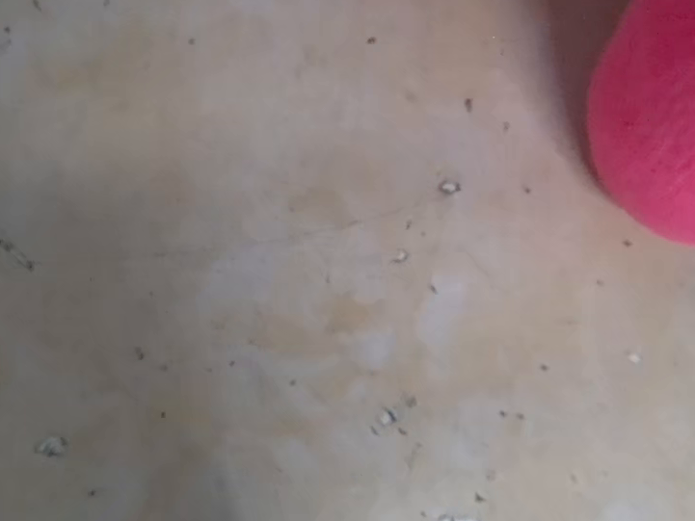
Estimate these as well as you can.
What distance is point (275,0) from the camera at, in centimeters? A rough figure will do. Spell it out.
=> eleven centimetres
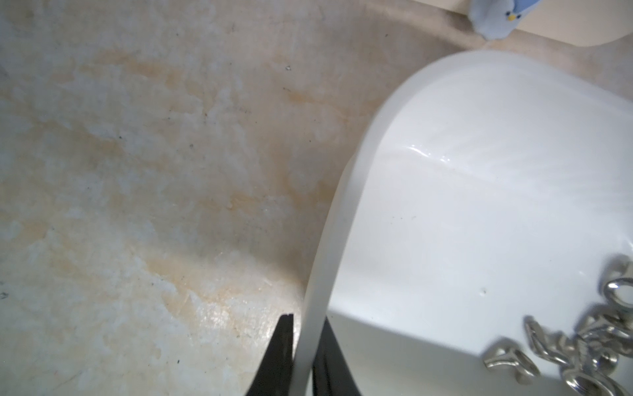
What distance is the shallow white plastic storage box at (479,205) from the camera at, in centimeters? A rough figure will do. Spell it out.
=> fourteen centimetres
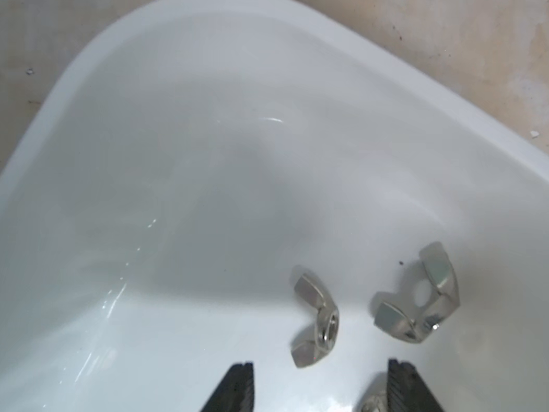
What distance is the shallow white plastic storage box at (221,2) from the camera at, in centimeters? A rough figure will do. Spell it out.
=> nine centimetres
